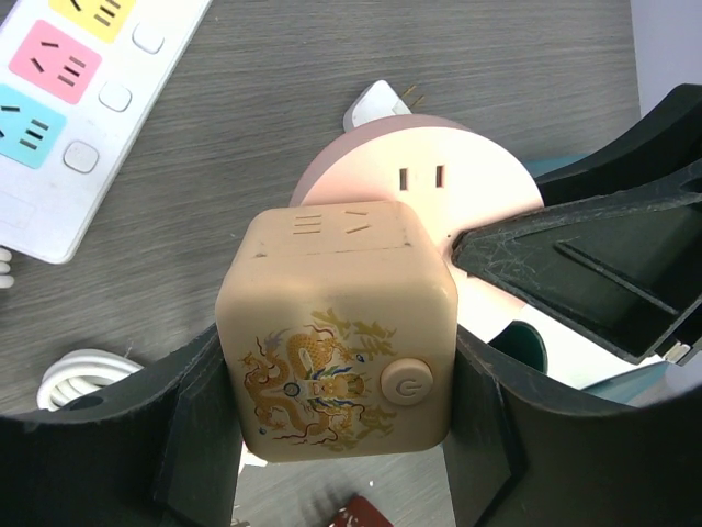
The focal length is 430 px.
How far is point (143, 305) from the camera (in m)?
0.29
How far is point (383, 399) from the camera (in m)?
0.10
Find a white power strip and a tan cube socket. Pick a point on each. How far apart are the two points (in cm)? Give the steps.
White power strip: pixel (86, 65), depth: about 24.3 cm
Tan cube socket: pixel (337, 291), depth: about 9.2 cm
Difference across the image: about 19.1 cm
Depth difference = 24.3 - 9.2 = 15.1 cm
Total distance = sqrt(difference across the image^2 + depth difference^2) = sqrt(19.1^2 + 15.1^2) = 24.3 cm
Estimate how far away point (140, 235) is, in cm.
28.7
